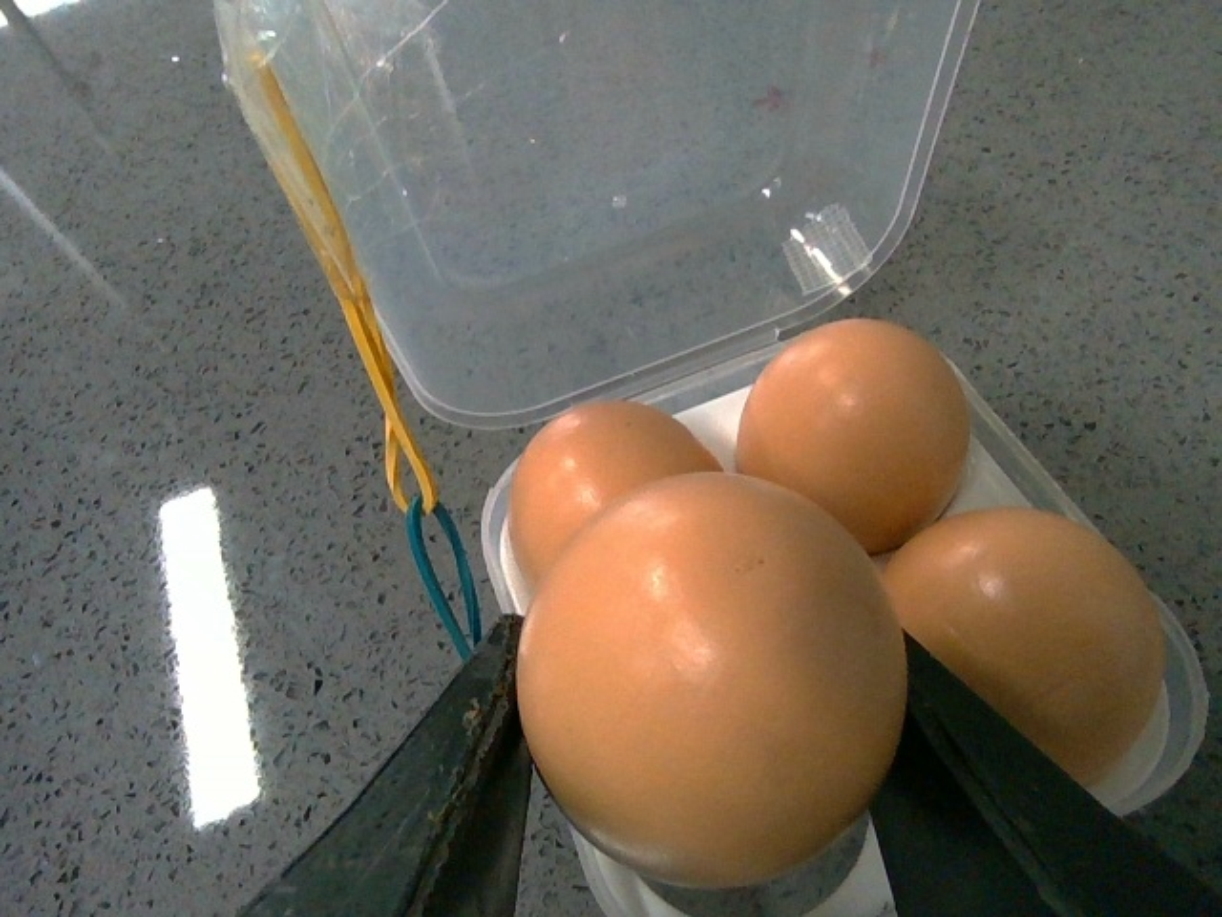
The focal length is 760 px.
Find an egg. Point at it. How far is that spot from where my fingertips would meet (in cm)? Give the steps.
Where the fingertips would meet: pixel (672, 639), depth: about 10.0 cm
Egg: pixel (715, 669), depth: about 6.8 cm
Ahead = object depth - fingertip depth = 6.8 - 10.0 = -3.2 cm
Right of the fingertips: about 0.1 cm
Down from the fingertips: about -0.5 cm
Straight-line distance = sqrt(ahead^2 + right^2 + down^2) = sqrt((-3.2)^2 + 0.1^2 + (-0.5)^2) = 3.2 cm
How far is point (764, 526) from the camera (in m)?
0.08
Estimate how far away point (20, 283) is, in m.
0.27
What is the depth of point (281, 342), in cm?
23.3
